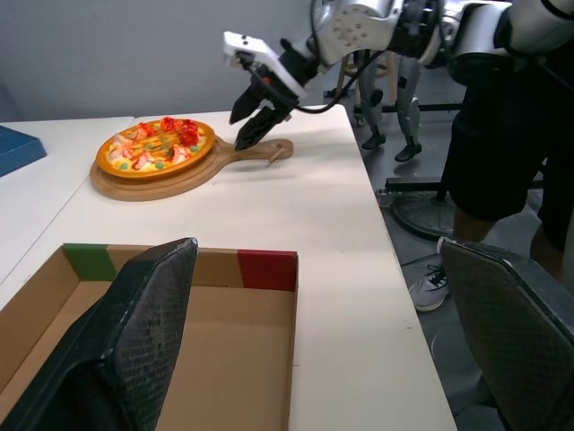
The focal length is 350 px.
relative depth the surface at (73, 206) wrt the surface at (36, 357) (cm)	16.5
the surface at (166, 175) depth (from camera) (cm)	46.0
the surface at (542, 57) camera depth (cm)	33.2
nearer the camera, the surface at (78, 172) or the surface at (159, 372)	surface at (159, 372)
est. distance the surface at (78, 172) to the surface at (542, 57) (cm)	58.0
camera-to-surface at (496, 325) distance (cm)	7.6
line length the surface at (496, 325) to the surface at (36, 357) (cm)	33.2
straight-line distance the surface at (73, 206) to the surface at (166, 175) (cm)	12.1
